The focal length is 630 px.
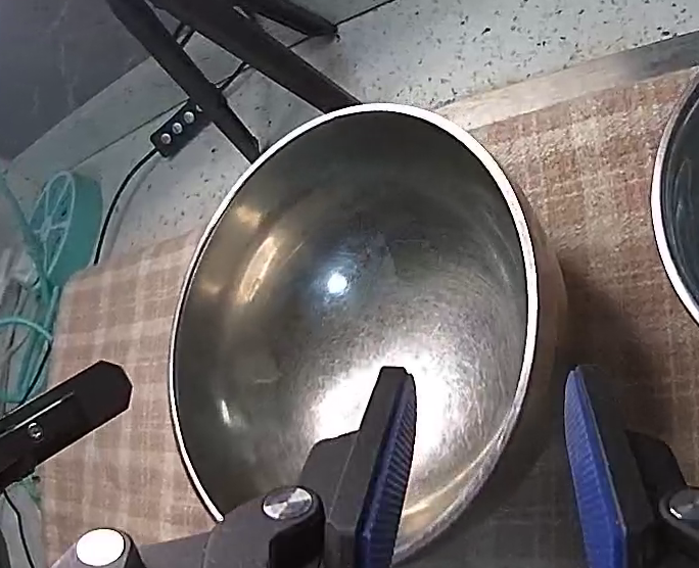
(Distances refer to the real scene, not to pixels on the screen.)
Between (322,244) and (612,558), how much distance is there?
0.573ft

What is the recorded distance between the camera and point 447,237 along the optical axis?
204 mm

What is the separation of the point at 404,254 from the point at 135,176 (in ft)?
1.196

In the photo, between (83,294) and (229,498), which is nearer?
(229,498)

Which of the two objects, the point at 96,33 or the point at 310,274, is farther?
the point at 96,33

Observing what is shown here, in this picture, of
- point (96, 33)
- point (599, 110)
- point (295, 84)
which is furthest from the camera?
point (96, 33)

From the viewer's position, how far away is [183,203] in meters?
0.445

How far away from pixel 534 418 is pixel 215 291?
0.439ft

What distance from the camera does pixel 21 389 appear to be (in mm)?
504

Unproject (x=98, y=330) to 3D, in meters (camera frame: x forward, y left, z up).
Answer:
(0.417, 0.177, -0.035)

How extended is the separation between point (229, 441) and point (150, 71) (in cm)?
33.8

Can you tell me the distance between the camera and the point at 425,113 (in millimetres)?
180

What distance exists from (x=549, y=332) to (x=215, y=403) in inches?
5.22

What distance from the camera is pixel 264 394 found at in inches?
9.29

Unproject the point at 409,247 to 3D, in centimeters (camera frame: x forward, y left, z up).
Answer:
(21.5, -2.0, 1.2)

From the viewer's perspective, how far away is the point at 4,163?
0.629 metres

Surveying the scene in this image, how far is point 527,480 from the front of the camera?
0.202 meters

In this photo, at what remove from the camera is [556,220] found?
224 millimetres

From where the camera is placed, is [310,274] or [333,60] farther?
[333,60]

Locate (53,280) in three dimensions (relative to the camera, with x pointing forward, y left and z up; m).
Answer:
(0.513, 0.263, -0.002)

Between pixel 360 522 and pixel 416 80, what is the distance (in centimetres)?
29.5

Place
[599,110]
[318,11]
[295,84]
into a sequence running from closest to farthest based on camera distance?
[599,110] → [295,84] → [318,11]

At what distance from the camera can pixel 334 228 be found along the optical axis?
22.8 cm
